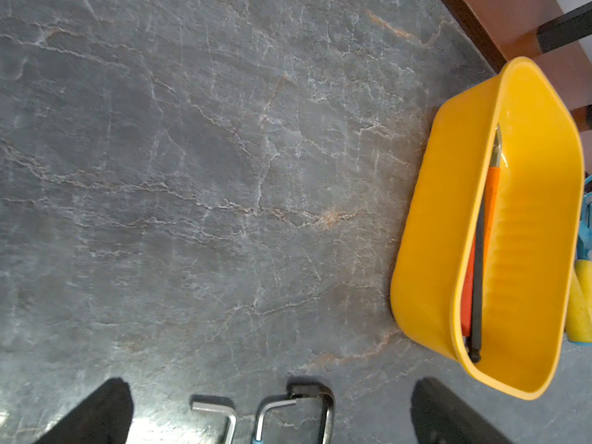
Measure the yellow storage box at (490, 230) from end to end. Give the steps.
Real size ≈ 22.7 cm
Opposite edges: (466, 370), (521, 57)
Size in the image = √((521 − 466)² + (370 − 57)²) = 318 px
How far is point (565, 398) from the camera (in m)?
0.411
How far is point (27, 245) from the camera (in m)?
0.143
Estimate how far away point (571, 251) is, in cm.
27.0
